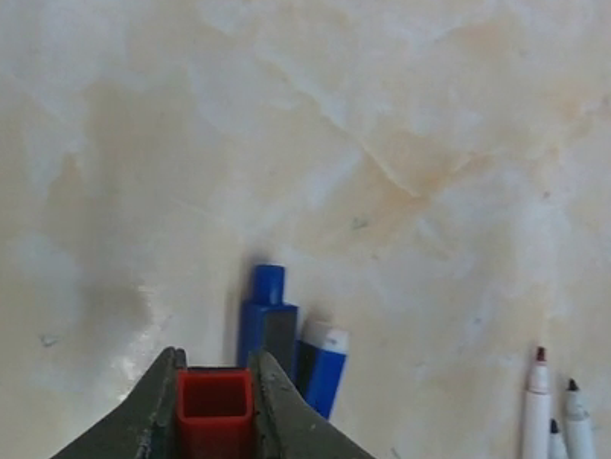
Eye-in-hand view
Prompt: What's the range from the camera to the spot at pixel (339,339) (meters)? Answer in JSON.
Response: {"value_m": 0.193}

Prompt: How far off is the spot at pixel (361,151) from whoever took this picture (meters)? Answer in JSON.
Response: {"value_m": 0.209}

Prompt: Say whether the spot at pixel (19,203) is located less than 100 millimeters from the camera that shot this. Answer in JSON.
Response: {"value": false}

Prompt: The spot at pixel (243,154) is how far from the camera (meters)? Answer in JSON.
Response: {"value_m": 0.185}

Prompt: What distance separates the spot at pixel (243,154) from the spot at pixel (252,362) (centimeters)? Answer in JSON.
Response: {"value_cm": 7.1}

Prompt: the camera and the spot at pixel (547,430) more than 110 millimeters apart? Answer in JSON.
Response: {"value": true}

